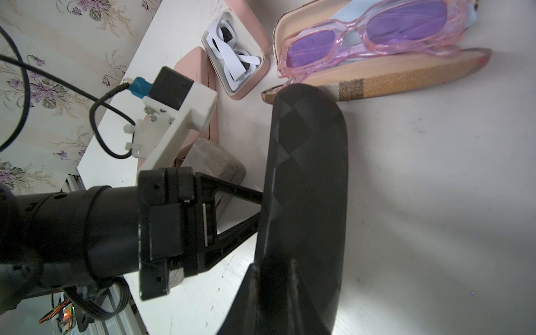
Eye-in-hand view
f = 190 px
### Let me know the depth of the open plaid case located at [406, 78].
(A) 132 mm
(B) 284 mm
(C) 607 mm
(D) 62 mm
A

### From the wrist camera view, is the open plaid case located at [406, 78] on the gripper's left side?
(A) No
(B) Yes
A

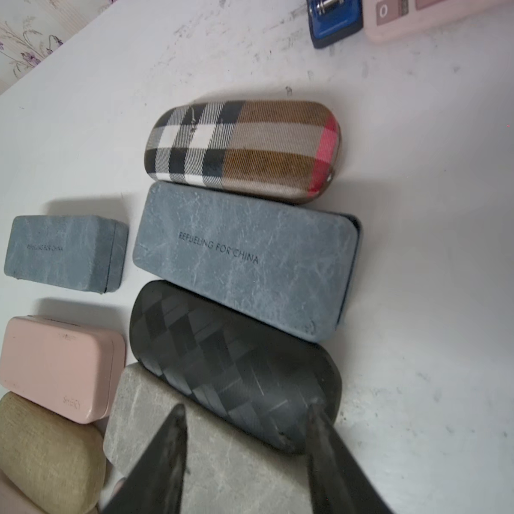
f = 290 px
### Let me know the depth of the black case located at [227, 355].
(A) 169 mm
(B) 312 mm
A

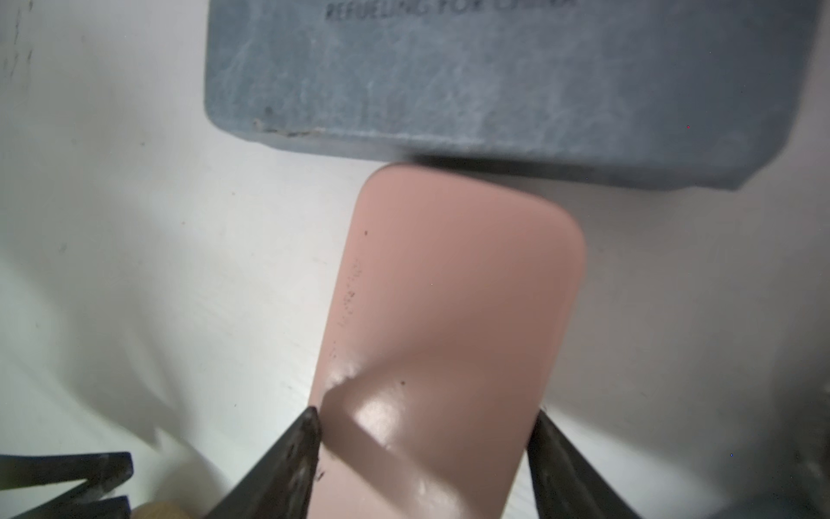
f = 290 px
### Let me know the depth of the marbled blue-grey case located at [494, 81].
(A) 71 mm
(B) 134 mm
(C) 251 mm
A

